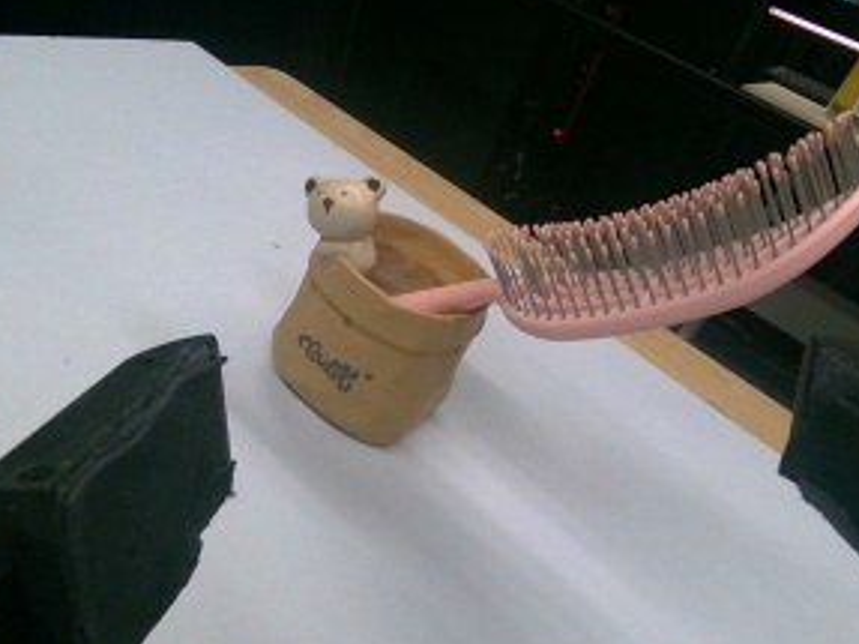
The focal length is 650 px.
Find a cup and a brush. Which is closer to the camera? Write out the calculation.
Cup: pixel (375, 354), depth ≈ 26.1 cm
Brush: pixel (680, 256), depth ≈ 19.7 cm
Comparison: 19.7 < 26.1
Answer: brush
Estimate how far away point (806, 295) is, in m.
1.564
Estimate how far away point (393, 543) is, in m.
0.254
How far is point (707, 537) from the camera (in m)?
0.318
